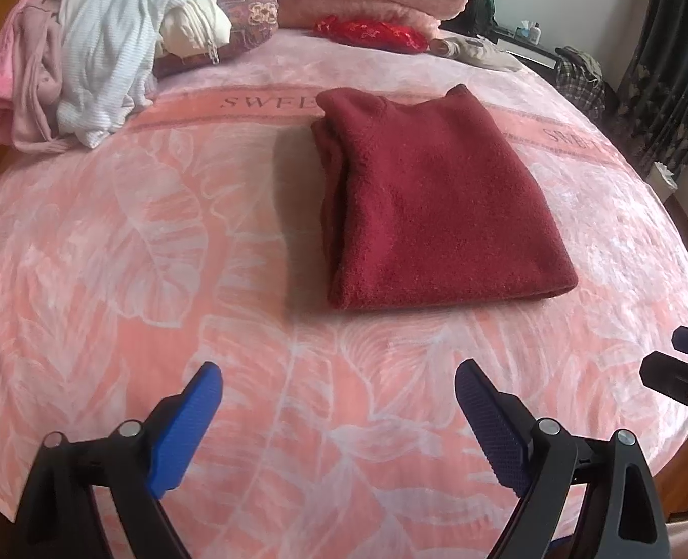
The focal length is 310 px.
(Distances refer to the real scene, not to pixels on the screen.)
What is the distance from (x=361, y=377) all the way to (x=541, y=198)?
0.238m

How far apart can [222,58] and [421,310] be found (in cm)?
65.5

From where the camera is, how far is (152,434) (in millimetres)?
66

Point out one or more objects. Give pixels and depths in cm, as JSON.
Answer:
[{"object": "bed", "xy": [85, 246], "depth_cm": 25.2}, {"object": "folded red garment", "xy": [440, 205], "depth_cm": 25.1}]

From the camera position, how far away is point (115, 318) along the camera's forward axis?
21.8 cm

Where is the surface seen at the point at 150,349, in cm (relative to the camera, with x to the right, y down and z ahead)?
(-15.4, 5.6, 20.9)

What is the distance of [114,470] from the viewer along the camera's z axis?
49 millimetres

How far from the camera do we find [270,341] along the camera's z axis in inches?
8.83

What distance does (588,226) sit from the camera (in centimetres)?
31.9

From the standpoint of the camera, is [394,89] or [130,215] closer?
[130,215]

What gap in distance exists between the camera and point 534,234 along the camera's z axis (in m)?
0.240

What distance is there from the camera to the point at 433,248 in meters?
0.235

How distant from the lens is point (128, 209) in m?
0.282

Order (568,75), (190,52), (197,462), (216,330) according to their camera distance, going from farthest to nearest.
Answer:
(568,75), (190,52), (216,330), (197,462)

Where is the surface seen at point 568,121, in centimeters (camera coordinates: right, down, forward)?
(52.0, -36.1, 51.1)

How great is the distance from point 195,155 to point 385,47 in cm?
57.1

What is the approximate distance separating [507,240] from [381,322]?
130 mm

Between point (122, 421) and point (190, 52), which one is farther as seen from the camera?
point (190, 52)
